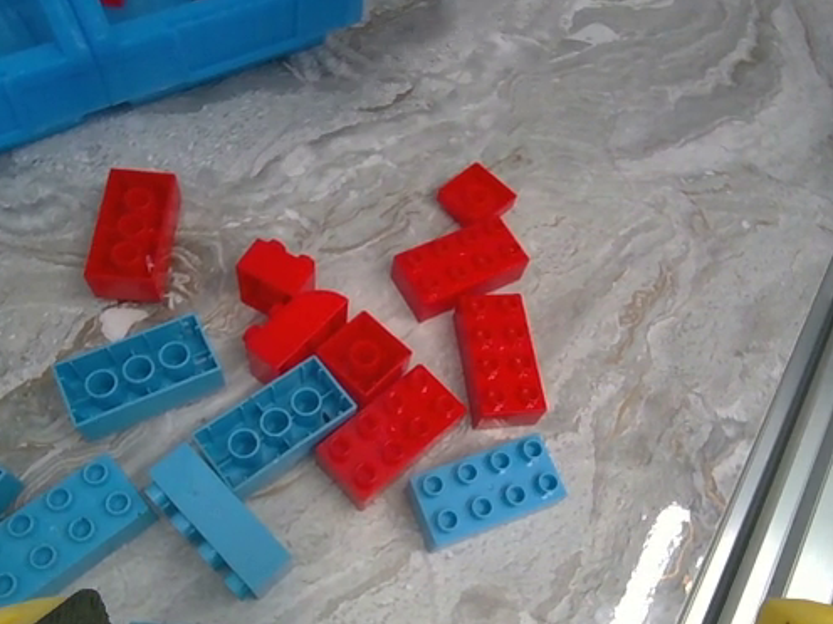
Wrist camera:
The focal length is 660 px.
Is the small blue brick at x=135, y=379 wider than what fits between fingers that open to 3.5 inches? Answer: Nope
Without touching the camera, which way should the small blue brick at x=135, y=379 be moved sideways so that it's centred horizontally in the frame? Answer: Right
